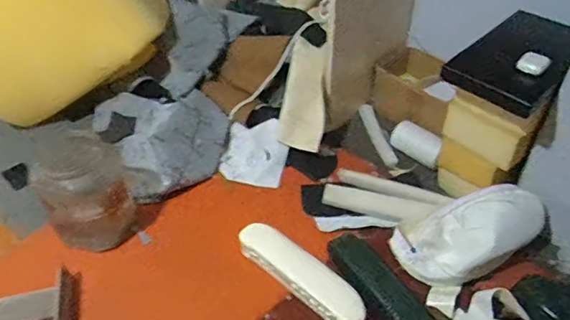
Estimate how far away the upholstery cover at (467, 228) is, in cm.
96.3
